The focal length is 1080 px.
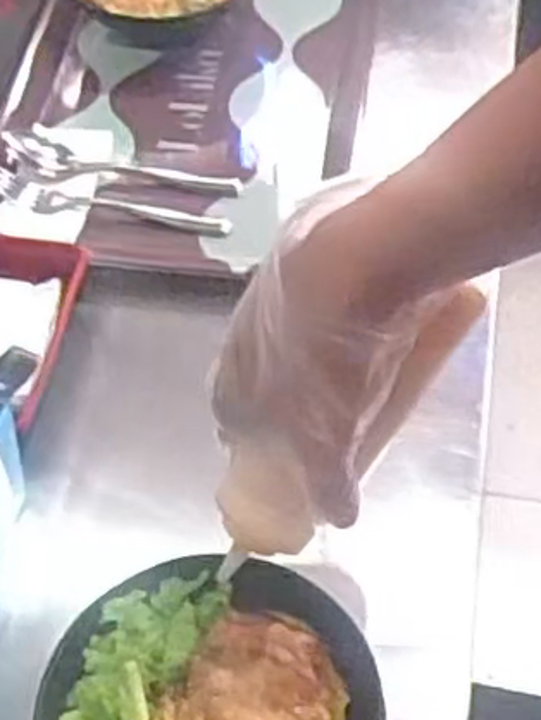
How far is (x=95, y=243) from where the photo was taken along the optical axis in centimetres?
85.3

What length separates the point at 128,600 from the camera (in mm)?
605

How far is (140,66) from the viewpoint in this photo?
3.257ft

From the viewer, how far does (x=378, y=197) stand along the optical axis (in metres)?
0.48

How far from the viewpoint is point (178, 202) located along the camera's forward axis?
88.1cm

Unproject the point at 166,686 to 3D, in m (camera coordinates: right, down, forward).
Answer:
(-0.056, 0.175, 0.575)

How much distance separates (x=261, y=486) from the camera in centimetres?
54.5

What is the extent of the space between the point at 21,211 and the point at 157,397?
19.2 centimetres

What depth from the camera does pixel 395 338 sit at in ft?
1.57

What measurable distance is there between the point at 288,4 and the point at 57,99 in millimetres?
248

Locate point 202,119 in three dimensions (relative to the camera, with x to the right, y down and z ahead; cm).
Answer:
(-6.0, -21.0, 95.6)

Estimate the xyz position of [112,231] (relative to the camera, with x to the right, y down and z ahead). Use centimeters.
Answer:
(-12.5, -10.2, 86.4)

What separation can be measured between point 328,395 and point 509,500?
1.19m

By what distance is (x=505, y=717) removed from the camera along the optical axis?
1.42 meters

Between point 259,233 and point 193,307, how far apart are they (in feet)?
0.29

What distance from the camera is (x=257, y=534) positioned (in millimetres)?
563
